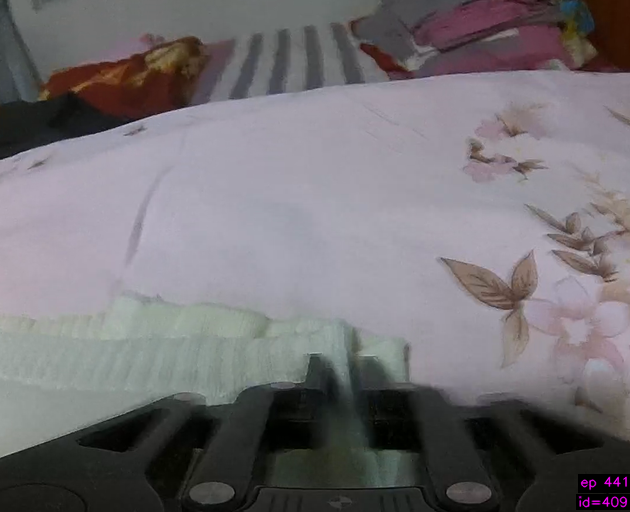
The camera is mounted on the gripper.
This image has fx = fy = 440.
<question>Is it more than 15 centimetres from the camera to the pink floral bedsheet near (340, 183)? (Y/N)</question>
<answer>Y</answer>
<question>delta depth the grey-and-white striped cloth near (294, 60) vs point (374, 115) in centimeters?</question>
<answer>91.3</answer>
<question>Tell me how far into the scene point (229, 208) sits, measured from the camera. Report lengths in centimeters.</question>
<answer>25.0</answer>
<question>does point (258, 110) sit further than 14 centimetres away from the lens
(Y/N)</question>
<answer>Y</answer>
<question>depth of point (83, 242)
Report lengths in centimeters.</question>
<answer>24.9</answer>
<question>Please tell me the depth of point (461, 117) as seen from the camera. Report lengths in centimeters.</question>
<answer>29.4</answer>
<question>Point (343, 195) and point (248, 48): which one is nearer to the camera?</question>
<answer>point (343, 195)</answer>
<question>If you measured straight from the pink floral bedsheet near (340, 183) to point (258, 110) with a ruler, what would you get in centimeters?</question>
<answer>12.7</answer>
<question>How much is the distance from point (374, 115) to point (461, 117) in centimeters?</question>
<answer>6.3</answer>
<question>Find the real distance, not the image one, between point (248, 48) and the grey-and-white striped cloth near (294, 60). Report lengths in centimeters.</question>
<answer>28.2</answer>
